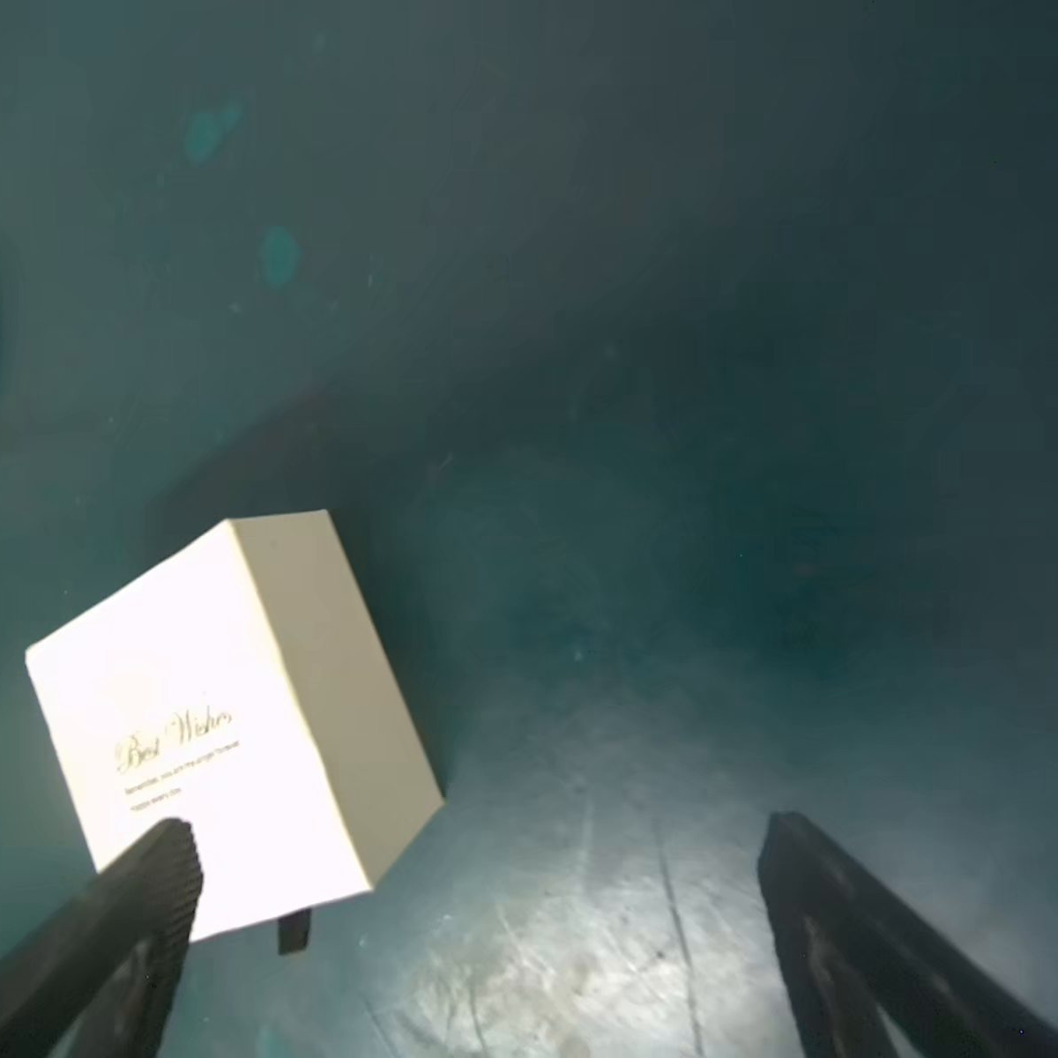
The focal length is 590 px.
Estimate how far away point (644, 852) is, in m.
0.140
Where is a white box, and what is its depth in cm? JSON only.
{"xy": [215, 689], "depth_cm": 13.8}
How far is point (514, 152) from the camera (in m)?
0.143
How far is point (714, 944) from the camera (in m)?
0.136
